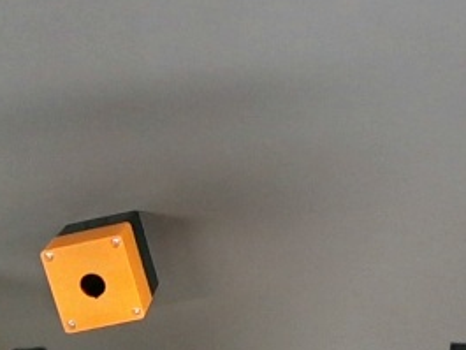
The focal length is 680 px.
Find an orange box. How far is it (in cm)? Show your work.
Position in the image: (101, 273)
Edges: (49, 286), (151, 260)
Size in pixels = √((151 − 49)² + (286 − 260)²) = 105 px
Real size ≈ 8.9 cm
Depth = focal length × real size ÷ size in pixels = 680 × 8.9 ÷ 105 = 57.6 cm
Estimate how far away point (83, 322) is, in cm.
58.5
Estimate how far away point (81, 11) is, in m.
0.591
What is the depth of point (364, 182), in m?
0.622
